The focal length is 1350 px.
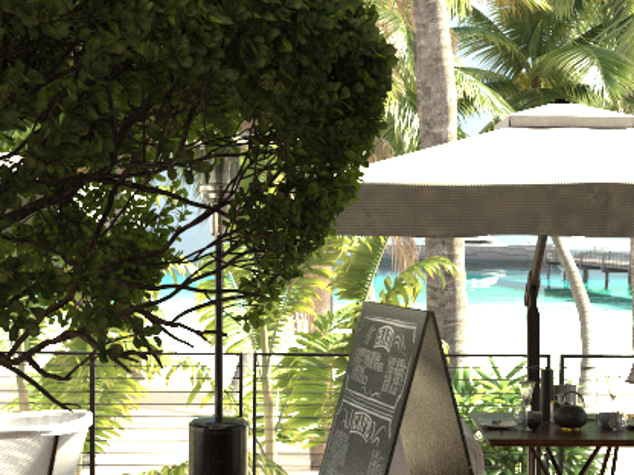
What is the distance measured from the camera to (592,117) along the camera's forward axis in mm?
6249

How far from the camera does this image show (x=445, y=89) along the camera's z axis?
44.8 feet

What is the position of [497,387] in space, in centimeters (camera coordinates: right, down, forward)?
(168, 139, 1244)

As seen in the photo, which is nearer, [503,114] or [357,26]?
[357,26]

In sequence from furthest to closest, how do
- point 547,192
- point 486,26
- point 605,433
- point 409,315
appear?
1. point 486,26
2. point 605,433
3. point 547,192
4. point 409,315

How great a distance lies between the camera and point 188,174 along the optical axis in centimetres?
185

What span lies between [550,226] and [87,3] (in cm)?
381

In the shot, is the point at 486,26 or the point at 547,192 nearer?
the point at 547,192

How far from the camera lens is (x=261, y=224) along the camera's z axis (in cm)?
215

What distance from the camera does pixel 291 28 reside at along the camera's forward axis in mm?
2152

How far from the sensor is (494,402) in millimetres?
12638

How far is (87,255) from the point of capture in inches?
73.6

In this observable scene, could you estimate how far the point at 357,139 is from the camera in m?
2.15

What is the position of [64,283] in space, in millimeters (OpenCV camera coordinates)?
(-329, 61, 1781)

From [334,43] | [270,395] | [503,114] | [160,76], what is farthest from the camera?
[503,114]

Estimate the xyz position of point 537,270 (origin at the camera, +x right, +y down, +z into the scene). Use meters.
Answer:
(1.19, 0.18, 7.27)

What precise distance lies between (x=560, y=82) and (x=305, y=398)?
25496 mm

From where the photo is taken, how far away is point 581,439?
6000mm

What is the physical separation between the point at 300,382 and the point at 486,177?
327 inches

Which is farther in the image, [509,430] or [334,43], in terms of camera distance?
[509,430]

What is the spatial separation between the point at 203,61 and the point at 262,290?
25.2 inches

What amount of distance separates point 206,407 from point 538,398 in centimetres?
2287

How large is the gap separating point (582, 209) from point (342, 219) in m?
0.96
